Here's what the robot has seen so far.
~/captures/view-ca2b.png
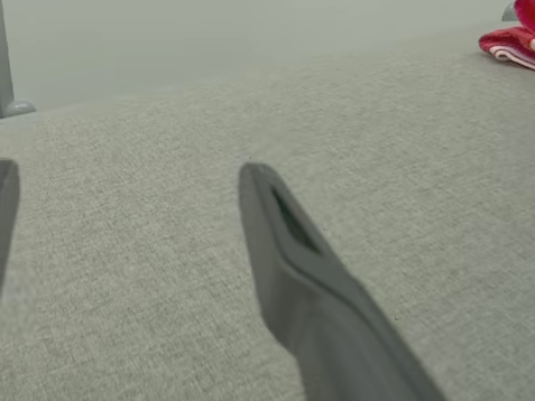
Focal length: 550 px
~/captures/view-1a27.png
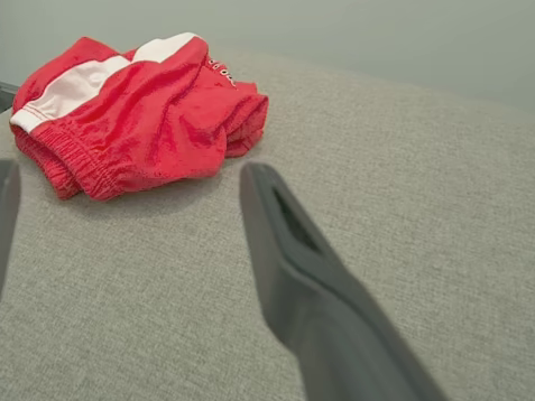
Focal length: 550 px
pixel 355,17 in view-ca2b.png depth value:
90.8 cm
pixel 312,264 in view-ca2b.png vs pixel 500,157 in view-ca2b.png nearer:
pixel 312,264 in view-ca2b.png
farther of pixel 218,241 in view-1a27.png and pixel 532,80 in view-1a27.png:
pixel 532,80 in view-1a27.png
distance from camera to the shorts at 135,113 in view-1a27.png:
34.8 cm
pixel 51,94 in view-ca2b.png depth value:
64.7 cm
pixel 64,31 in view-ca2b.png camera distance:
61.4 cm
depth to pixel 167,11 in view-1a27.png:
92.3 cm
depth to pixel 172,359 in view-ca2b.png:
18.1 cm
